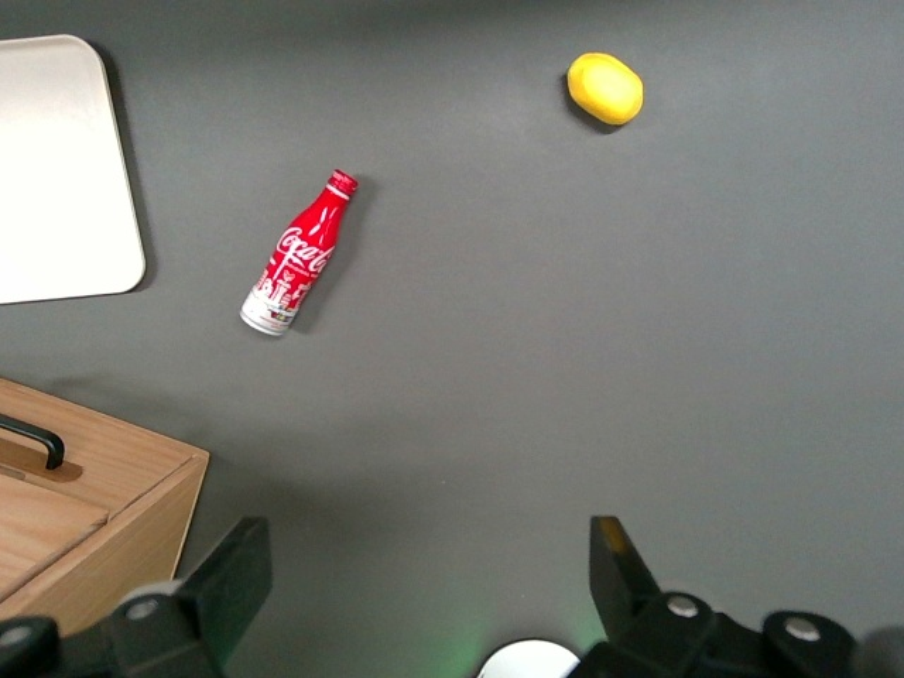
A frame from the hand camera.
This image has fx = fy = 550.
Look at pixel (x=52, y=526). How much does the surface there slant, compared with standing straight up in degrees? 4°
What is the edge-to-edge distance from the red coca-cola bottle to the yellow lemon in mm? 236 mm
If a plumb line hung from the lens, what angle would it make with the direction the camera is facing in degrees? 11°
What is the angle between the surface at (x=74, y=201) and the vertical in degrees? 90°
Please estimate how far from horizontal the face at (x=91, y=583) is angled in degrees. 90°
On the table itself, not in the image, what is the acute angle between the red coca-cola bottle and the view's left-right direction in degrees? 56°
